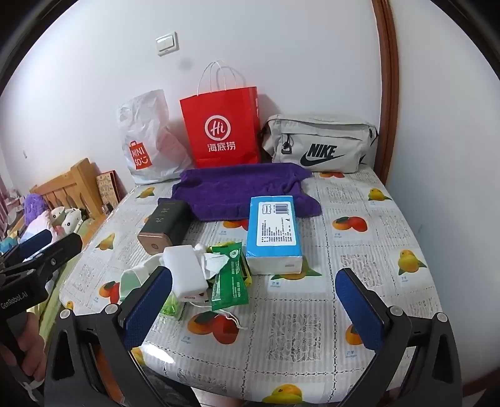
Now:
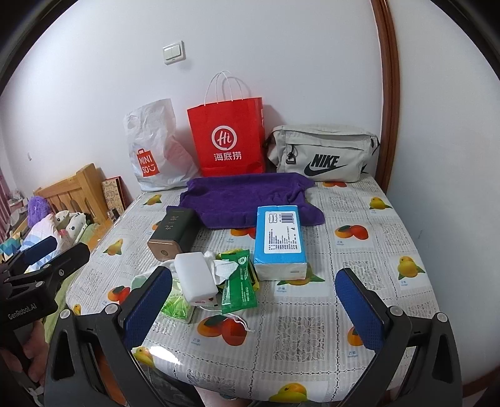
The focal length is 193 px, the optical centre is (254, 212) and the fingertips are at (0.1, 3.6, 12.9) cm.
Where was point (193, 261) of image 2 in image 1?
[182, 255]
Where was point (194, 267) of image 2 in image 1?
[184, 261]
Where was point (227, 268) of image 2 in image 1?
[217, 261]
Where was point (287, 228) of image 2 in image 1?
[281, 219]
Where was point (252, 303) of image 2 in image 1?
[243, 299]
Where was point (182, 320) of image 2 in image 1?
[172, 316]
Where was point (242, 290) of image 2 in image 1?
[233, 285]
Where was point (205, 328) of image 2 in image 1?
[195, 325]
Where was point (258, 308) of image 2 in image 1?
[251, 305]
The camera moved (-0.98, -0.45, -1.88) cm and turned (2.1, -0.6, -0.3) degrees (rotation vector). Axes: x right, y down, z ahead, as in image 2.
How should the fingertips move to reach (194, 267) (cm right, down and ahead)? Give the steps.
Same point in image 1: (184, 261)
Lens distortion: small
Without the rotation = (184, 261) rotated by (-2.1, 0.6, 0.3) degrees = (185, 268)
Disparity in x = 185 - 194 = -9 px, too small to triangulate
Estimated depth: about 30.2 cm
Right of the camera: about -9.9 cm
Down from the camera: about 9.2 cm
Offset = (right, down, depth) - fingertips = (-9.9, 9.2, 30.2) - (0.1, 3.6, 12.9) = (-10.0, 5.6, 17.3) cm
Between the fingers? no
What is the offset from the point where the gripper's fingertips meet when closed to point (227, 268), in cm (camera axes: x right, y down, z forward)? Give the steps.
Same point in image 1: (217, 261)
Lens distortion: small
Without the rotation = (217, 261) rotated by (-2.1, 0.6, 0.3) degrees = (218, 268)
Disparity in x = 218 - 227 = -9 px, too small to triangulate
Estimated depth: about 31.0 cm
Right of the camera: about -4.5 cm
Down from the camera: about 9.2 cm
Offset = (right, down, depth) - fingertips = (-4.5, 9.2, 31.0) - (0.1, 3.6, 12.9) = (-4.6, 5.6, 18.1) cm
Between the fingers? no
